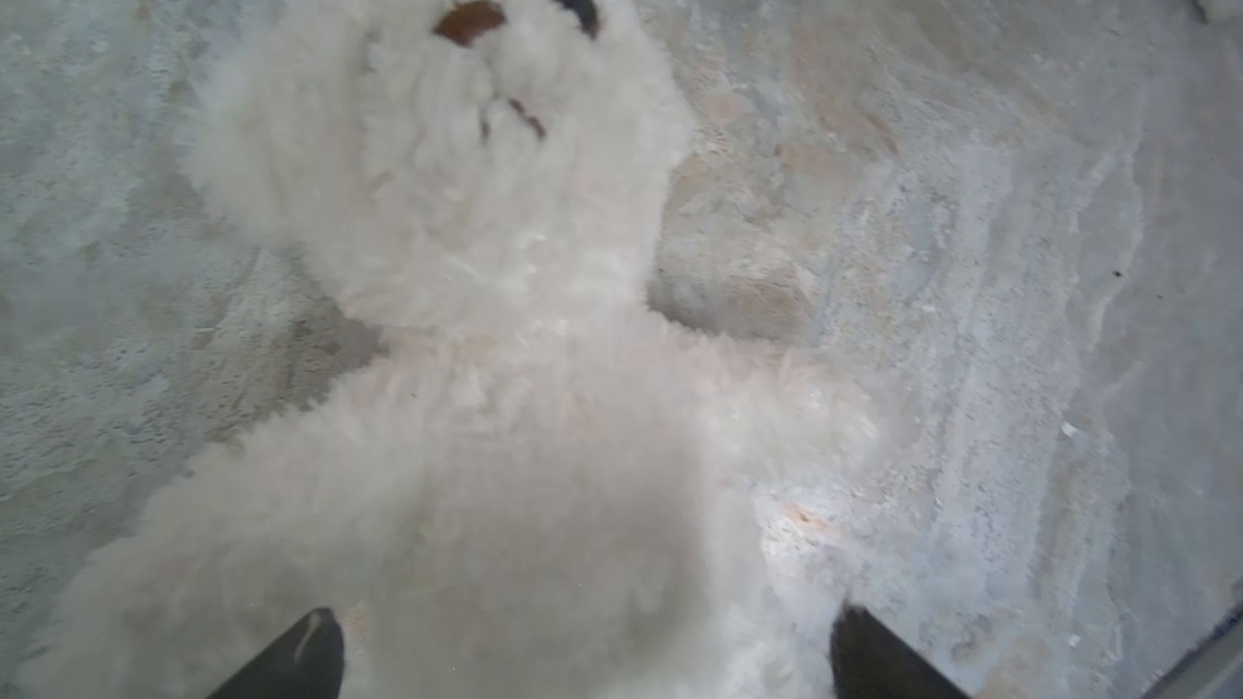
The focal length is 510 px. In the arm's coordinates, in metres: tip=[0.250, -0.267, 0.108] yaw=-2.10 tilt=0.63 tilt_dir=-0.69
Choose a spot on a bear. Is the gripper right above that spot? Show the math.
Bear: at (511, 213)
Going straight down, the gripper lands at: (564, 586)
Gap right in the image ~ -0.013 m
Gap up in the image ~ 0.080 m
Image right, in the arm's axes = (cos(yaw), sin(yaw)) = (cos(-2.10), sin(-2.10)) = (-0.505, -0.863)
Image up, in the arm's axes = (-sin(yaw), cos(yaw)) = (0.863, -0.505)
Move = gap right * image right + gap up * image up = -0.013 * (-0.505, -0.863) + 0.080 * (0.863, -0.505) = (0.076, -0.029) m
Target = tip + move = (0.250, -0.267) + (0.076, -0.029) = (0.326, -0.296) m
Length of the move = sqrt(0.076**2 + (-0.029)**2) = 0.081 m
Lined up (within 0.02 m)? 0.081 >= 0.02, so no
